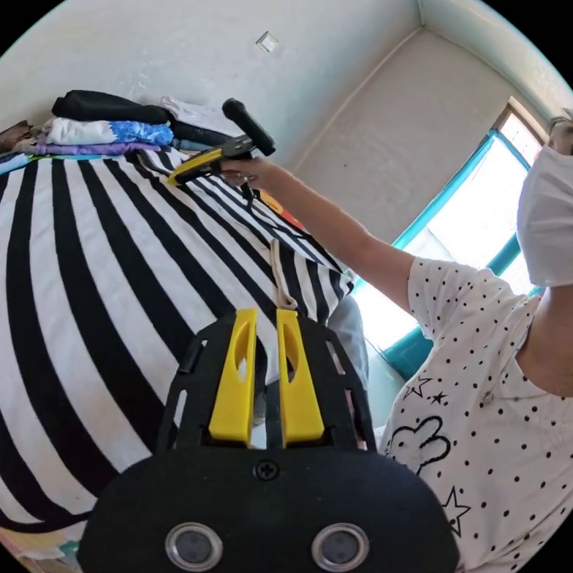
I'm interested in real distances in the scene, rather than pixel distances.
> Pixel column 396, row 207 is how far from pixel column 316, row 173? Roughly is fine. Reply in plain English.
The distance from pixel column 316, row 173 to pixel column 396, row 207 is 96 centimeters.
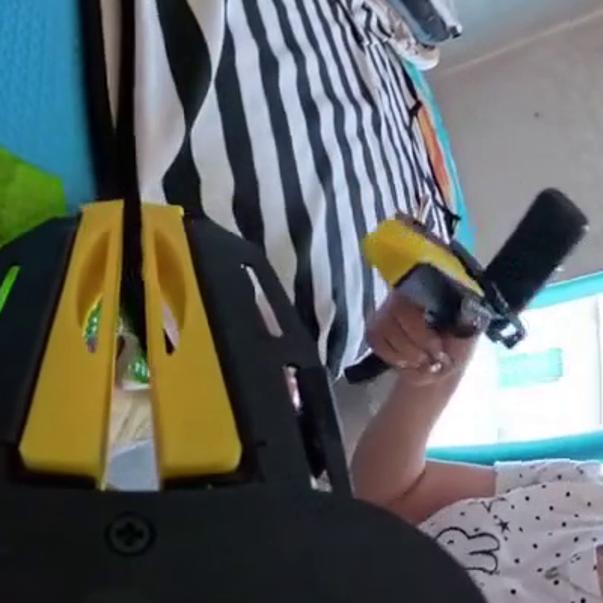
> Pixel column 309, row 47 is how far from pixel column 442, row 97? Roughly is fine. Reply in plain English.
The distance from pixel column 442, row 97 to pixel column 309, row 47 is 240 centimeters.
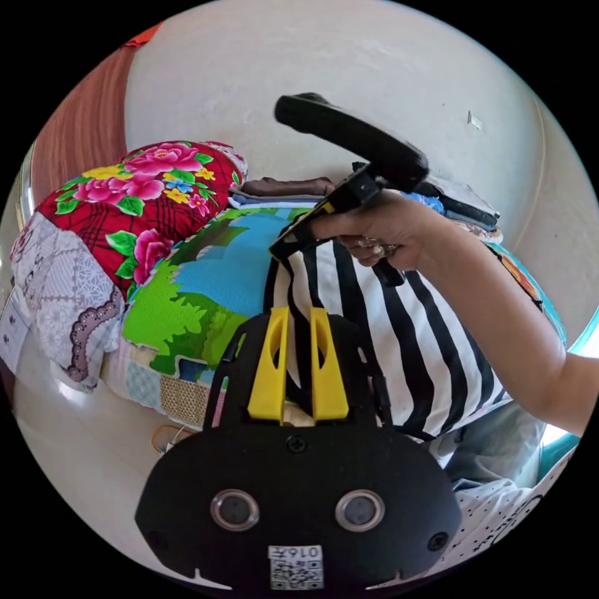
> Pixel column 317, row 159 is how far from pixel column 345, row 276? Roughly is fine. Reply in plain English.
The distance from pixel column 345, row 276 to pixel column 317, row 159 is 104 centimeters.
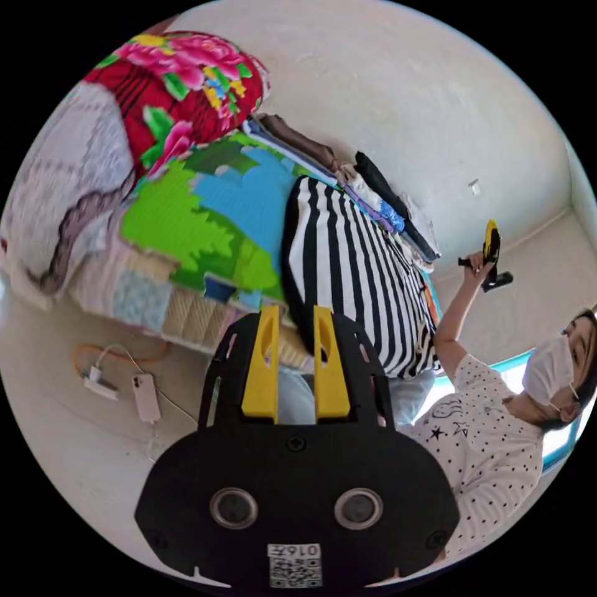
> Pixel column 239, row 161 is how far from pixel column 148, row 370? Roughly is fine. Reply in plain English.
The distance from pixel column 148, row 370 to pixel column 239, row 161 is 94 centimeters.
